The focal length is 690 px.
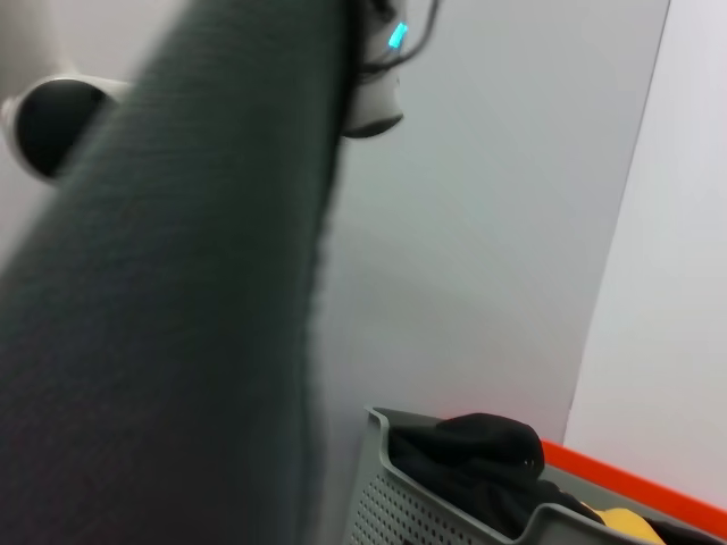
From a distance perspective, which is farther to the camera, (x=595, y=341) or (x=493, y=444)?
(x=595, y=341)

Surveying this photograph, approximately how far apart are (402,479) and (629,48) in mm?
579

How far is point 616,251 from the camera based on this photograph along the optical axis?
0.820 m

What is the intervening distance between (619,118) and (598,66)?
0.067 metres

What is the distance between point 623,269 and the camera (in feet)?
2.638

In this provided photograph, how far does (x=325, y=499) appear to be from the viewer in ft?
2.398

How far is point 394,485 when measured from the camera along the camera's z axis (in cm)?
60.6

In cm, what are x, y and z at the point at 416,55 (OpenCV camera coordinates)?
(4.9, -23.9, 75.0)

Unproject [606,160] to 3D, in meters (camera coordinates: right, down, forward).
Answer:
(0.279, -0.136, 0.823)

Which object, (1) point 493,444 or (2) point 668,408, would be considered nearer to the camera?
(1) point 493,444

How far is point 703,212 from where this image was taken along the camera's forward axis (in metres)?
0.737

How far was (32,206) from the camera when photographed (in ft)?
2.148

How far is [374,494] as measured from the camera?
63.0 cm

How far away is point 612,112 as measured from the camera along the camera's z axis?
0.824m

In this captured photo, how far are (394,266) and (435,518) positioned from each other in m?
0.283

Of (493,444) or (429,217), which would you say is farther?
(429,217)

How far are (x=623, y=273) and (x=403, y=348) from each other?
0.901 ft

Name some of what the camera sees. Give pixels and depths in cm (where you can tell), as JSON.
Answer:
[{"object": "towel", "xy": [172, 319]}, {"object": "box", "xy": [454, 504], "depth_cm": 54.4}]
